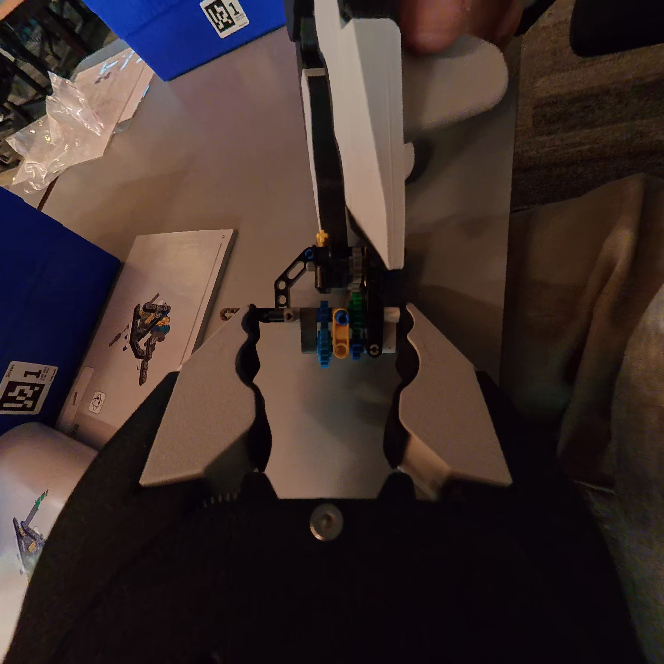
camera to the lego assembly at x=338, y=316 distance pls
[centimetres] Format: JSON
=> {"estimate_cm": 12.8}
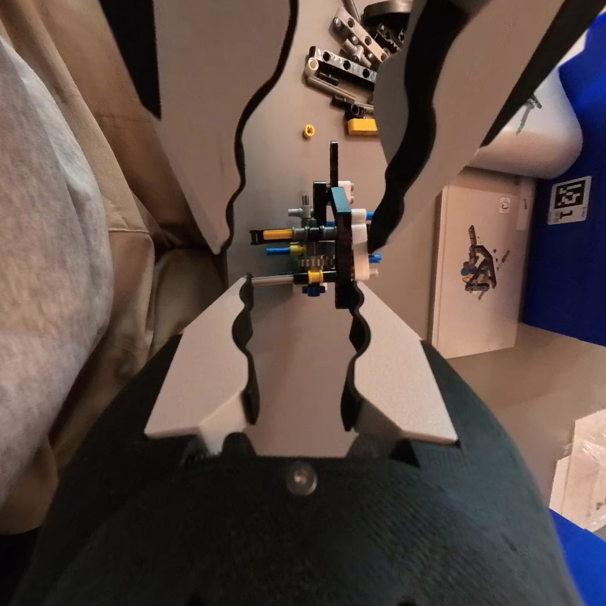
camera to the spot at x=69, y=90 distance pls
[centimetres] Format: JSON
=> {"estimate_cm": 16.4}
